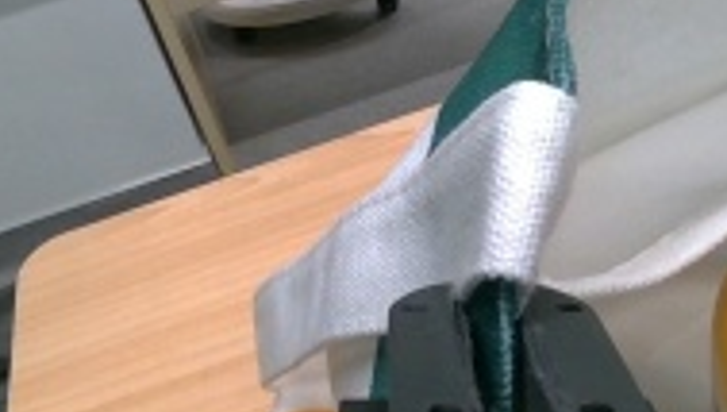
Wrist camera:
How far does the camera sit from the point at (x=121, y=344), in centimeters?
About 37.0 cm
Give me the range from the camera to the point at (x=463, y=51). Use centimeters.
About 175.3 cm
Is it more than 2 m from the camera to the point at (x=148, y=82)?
No
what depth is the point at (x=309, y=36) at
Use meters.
About 1.957 m
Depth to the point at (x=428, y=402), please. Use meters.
About 0.080 m
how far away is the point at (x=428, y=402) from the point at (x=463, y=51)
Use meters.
About 1.717 m
